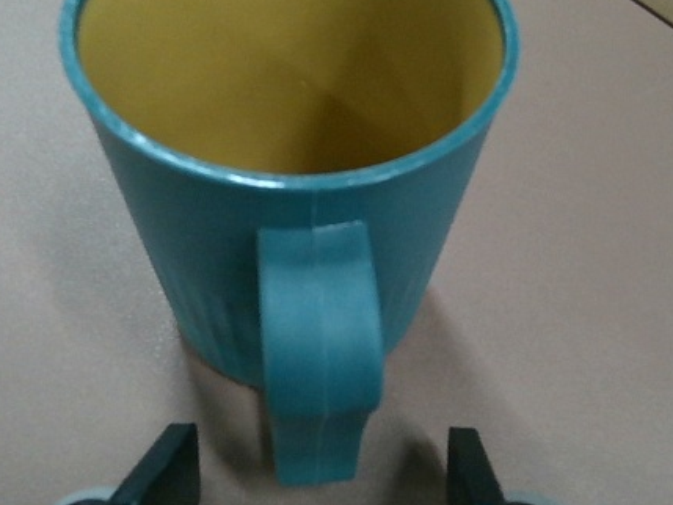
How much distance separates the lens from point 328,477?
13.6 cm

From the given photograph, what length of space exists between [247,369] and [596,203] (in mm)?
141

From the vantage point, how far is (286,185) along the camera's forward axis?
0.292ft

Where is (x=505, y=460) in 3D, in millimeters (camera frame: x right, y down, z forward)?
(46, 56, 163)

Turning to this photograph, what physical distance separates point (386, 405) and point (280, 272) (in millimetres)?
89

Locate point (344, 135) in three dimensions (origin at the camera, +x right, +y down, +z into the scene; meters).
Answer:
(0.002, -0.035, 0.180)

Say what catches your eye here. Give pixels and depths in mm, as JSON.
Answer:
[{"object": "cup", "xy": [286, 130], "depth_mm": 181}]

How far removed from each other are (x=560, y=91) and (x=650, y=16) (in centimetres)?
8.1

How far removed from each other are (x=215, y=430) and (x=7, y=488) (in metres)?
0.05

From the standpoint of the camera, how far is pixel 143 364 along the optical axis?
0.17 meters

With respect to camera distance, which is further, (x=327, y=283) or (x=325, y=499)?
(x=325, y=499)

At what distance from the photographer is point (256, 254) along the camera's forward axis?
10.4 cm

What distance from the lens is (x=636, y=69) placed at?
260 millimetres

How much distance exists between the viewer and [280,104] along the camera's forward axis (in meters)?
0.17

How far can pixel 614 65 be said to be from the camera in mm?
261

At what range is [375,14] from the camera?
147 mm

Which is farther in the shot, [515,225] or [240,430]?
[515,225]

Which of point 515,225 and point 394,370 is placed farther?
point 515,225
